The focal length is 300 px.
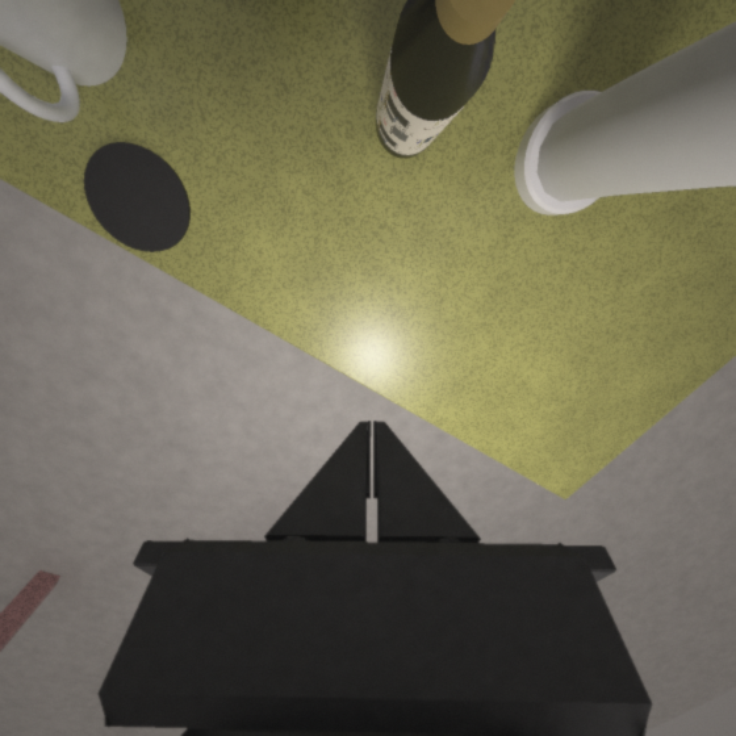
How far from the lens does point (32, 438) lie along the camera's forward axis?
1.152 meters

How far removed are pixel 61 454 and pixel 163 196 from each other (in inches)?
57.54

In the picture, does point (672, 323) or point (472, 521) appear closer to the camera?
point (672, 323)

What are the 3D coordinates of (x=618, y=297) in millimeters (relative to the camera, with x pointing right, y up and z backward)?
(279, 78, -337)

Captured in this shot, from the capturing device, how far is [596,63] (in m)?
0.253

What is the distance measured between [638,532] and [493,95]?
7.192ft

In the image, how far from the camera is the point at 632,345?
14.26 inches

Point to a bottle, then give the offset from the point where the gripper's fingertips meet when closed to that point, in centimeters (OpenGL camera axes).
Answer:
[434,69], offset (3.0, 16.4, -2.8)

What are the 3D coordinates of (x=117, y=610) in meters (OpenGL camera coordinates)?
(-1.324, -1.282, -1.599)

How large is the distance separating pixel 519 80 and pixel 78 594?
8.097ft

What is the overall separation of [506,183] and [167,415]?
1.293 metres

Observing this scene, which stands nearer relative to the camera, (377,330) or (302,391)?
(377,330)

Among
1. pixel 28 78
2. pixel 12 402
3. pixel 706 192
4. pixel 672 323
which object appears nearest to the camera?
pixel 28 78

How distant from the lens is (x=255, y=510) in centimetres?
137.2

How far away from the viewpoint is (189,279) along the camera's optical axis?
0.302m

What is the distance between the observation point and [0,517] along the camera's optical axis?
1.297 meters

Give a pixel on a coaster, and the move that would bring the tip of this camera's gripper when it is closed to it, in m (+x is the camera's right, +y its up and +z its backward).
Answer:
(137, 196), offset (-0.206, 0.173, -0.151)

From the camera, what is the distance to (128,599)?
1.570m

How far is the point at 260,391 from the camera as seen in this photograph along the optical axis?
1131 millimetres
